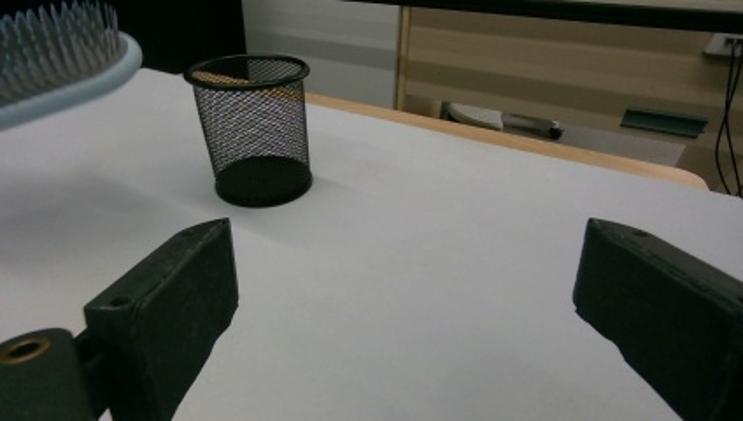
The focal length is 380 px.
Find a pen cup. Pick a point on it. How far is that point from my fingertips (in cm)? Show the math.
Where the fingertips would meet: pixel (400, 232), depth ~ 11.2 cm
Pen cup: pixel (249, 86), depth ~ 24.7 cm
Forward = object depth - fingertip depth = 24.7 - 11.2 = 13.5 cm
Right of the fingertips ~ -8.7 cm
Down from the fingertips ~ -8.7 cm
Distance = sqrt(forward**2 + right**2 + down**2) = sqrt(13.5**2 + (-8.7)**2 + (-8.7)**2) = 18.3 cm
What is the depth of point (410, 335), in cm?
20.3
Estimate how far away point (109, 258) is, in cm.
24.6
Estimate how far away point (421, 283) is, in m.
0.237
